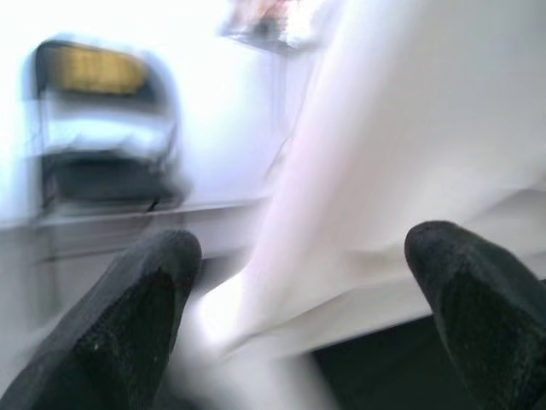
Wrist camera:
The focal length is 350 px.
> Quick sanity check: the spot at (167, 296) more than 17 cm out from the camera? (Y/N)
N
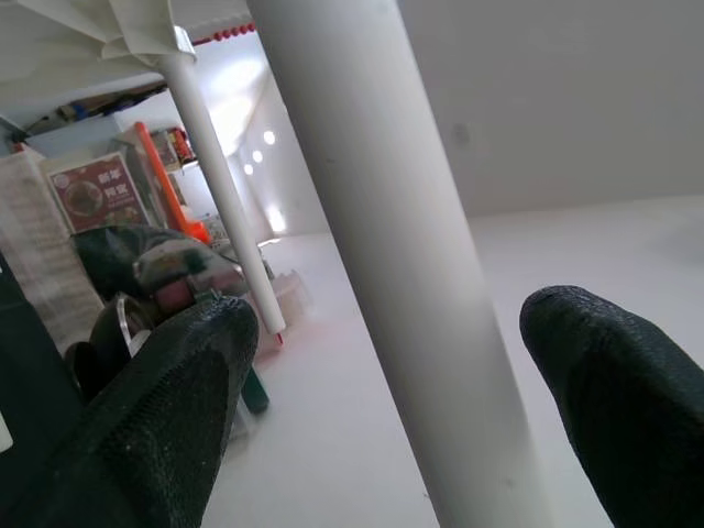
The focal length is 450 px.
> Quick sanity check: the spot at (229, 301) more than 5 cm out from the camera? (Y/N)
Y
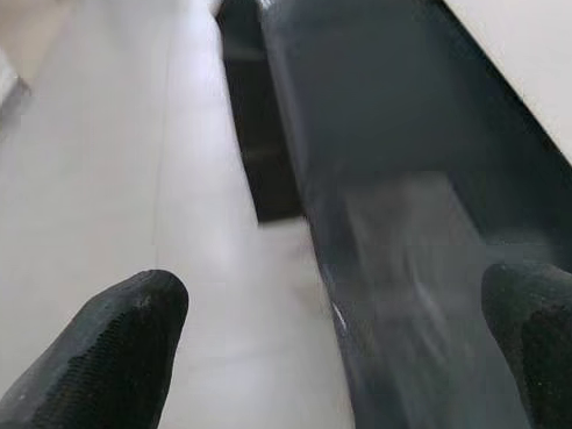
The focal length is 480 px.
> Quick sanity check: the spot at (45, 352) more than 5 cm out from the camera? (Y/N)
Y
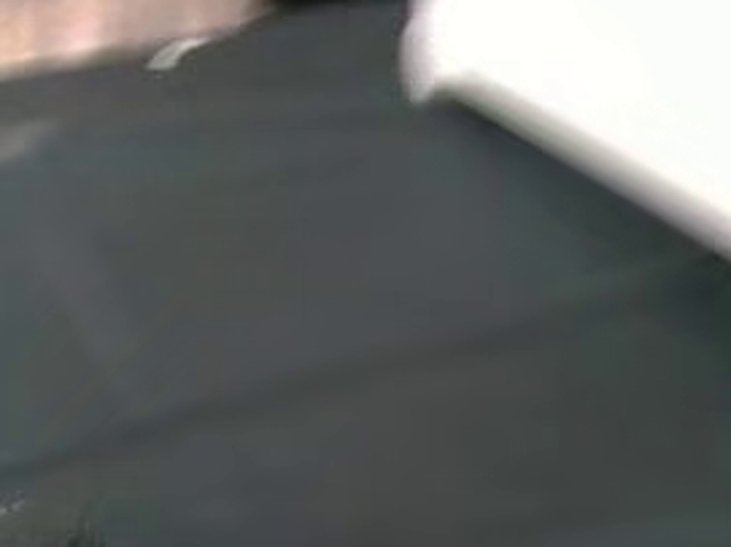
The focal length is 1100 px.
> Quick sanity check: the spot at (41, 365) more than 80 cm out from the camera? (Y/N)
N
